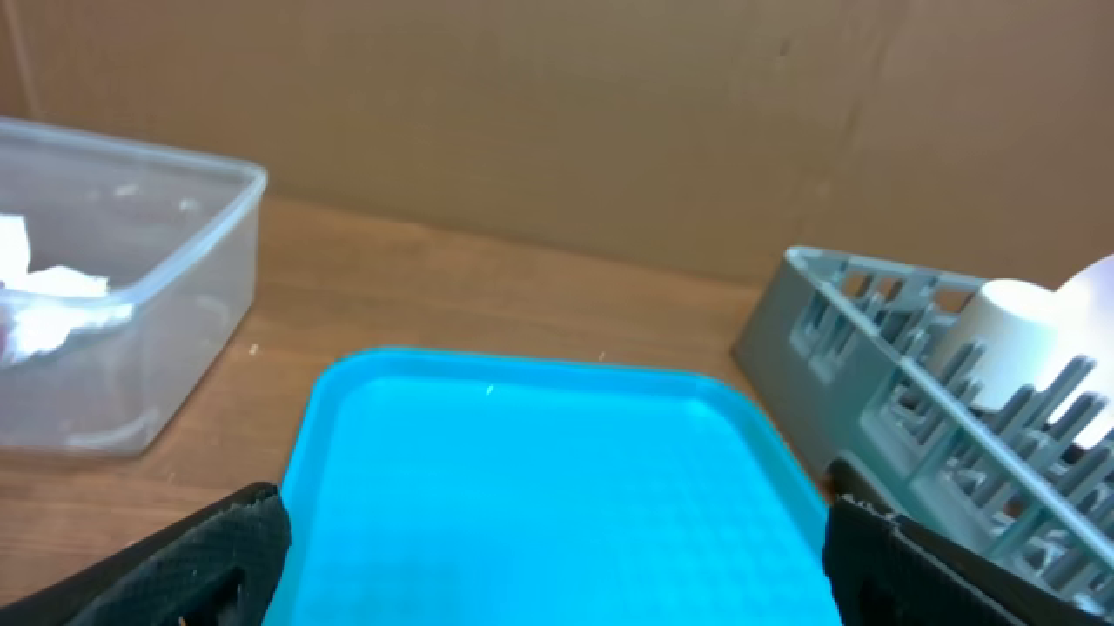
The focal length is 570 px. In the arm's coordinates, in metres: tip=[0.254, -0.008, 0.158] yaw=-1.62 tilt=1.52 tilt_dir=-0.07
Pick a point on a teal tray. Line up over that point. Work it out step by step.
Teal tray: pixel (542, 470)
Going straight down, the gripper lands: below the picture
Gap right in the picture ≈ 0.029 m
Gap up in the picture ≈ 0.175 m
Picture right, in the arm's axes = (cos(yaw), sin(yaw)) = (cos(-1.62), sin(-1.62)) = (-0.049, -0.999)
Picture up, in the arm's axes = (-sin(yaw), cos(yaw)) = (0.999, -0.049)
Move = gap right × picture right + gap up × picture up = 0.029 × (-0.049, -0.999) + 0.175 × (0.999, -0.049) = (0.173, -0.038) m
New position = tip + move = (0.254, -0.008) + (0.173, -0.038) = (0.427, -0.046) m
Distance to move = √(0.173² + (-0.038)²) = 0.177 m
Already lined up (within 0.02 m)? 0.177 ≥ 0.02, so no
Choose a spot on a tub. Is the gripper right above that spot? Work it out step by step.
Tub: pixel (120, 298)
Going straight down, the gripper lands: below the picture
Gap right in the picture ≈ -0.167 m
Gap up in the picture ≈ 0.135 m
Picture right, in the arm's axes = (cos(yaw), sin(yaw)) = (cos(-1.62), sin(-1.62)) = (-0.049, -0.999)
Picture up, in the arm's axes = (-sin(yaw), cos(yaw)) = (0.999, -0.049)
Move = gap right × picture right + gap up × picture up = -0.167 × (-0.049, -0.999) + 0.135 × (0.999, -0.049) = (0.143, 0.160) m
New position = tip + move = (0.254, -0.008) + (0.143, 0.160) = (0.397, 0.152) m
Distance to move = √(0.143² + 0.160²) = 0.215 m
Lined up (within 0.02 m)? 0.215 ≥ 0.02, so no
